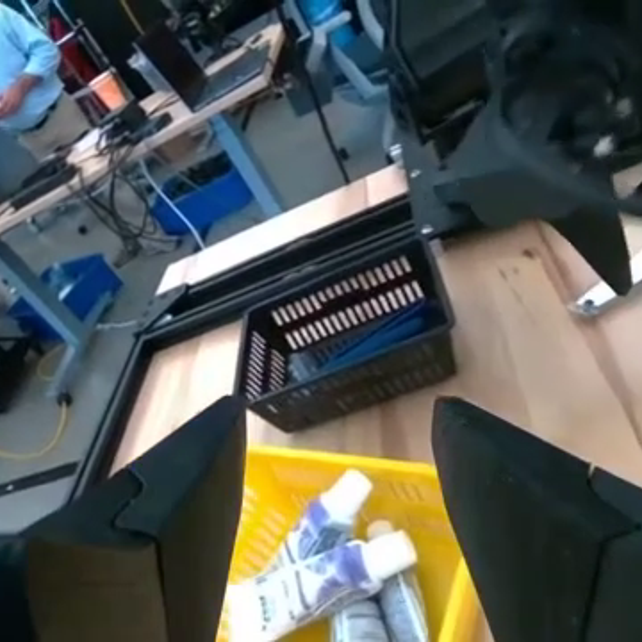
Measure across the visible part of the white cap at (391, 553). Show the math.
Physical span: about 2.3 cm
Endpoints: (365, 566), (410, 544)
Apparent span = sqrt((410 - 365)^2 + (566 - 544)^2) = 50 px
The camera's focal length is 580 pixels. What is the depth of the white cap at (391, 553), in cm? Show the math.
Distance = focal length * physical span / apparent span = 580 * 2.3 / 50 = 26.7 cm
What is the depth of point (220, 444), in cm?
8.5
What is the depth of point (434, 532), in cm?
29.4
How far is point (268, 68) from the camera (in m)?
1.705
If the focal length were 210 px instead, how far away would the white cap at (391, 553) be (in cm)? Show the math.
Distance = focal length * physical span / apparent span = 210 * 2.3 / 50 = 9.7 cm
